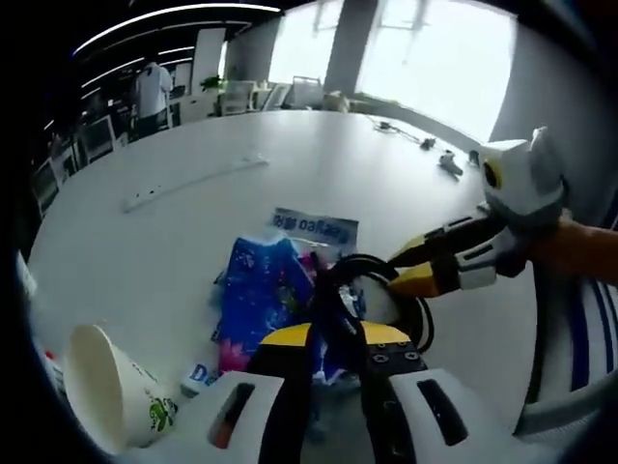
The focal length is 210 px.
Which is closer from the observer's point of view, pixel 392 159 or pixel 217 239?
pixel 217 239

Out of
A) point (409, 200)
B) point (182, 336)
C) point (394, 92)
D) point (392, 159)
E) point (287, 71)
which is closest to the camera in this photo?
point (182, 336)

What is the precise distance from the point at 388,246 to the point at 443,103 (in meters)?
2.207

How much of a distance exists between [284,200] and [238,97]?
3.034 meters

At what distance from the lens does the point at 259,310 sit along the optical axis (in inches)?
5.26

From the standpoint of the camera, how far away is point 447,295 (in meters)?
0.211

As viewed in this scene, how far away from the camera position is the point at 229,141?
44.6cm

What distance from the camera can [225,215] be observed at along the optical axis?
24.2 centimetres

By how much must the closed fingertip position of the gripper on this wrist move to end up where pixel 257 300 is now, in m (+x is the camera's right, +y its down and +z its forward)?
(-0.051, -0.005, 0.015)

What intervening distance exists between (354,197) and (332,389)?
277 millimetres

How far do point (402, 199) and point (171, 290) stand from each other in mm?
376

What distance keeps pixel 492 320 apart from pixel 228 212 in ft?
1.250

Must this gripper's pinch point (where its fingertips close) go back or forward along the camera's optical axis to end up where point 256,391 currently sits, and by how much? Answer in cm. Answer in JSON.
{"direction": "back", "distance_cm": 7.2}

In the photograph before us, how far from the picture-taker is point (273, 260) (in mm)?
160

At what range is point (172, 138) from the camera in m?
0.451

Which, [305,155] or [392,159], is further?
[392,159]

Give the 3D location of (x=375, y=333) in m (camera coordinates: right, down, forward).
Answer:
(0.023, 0.049, 0.095)

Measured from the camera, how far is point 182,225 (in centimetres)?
21.2

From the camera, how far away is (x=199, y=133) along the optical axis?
0.485m

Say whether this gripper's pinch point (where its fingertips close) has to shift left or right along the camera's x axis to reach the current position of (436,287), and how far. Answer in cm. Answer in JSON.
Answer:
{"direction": "right", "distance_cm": 8.8}

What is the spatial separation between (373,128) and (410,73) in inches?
64.41

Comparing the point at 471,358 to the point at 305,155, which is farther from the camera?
the point at 305,155

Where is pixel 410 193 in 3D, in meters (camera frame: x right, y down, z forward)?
(0.164, -0.091, 0.389)

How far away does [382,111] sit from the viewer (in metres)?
2.020

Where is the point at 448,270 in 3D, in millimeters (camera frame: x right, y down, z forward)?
(93, 25, 142)

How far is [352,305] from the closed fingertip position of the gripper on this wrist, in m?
0.049

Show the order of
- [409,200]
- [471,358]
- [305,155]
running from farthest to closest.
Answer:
[305,155]
[409,200]
[471,358]
